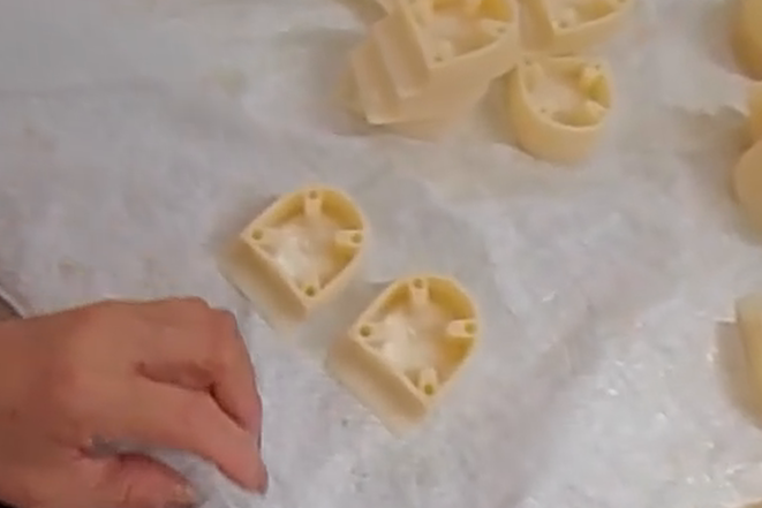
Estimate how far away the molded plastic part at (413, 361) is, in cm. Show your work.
Endpoints: (461, 286), (361, 400)
Physical size ≈ 6.3 cm
Apparent size = √((461 − 361)² + (400 − 286)²) = 152 px
Focal length ≈ 870 px
Depth = focal length × physical size / apparent size = 870 × 6.3 / 152 = 36.1 cm
